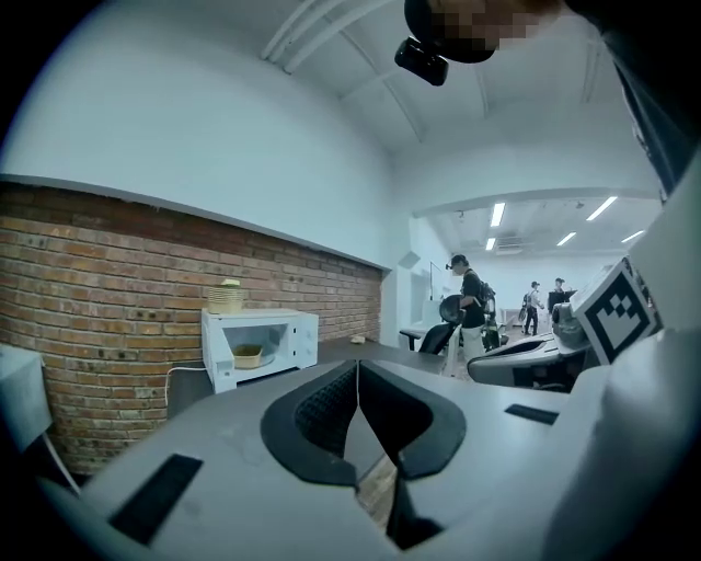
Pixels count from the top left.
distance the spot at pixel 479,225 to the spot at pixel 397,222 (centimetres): 327
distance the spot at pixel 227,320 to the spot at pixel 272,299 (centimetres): 43
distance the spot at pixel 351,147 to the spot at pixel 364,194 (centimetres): 48
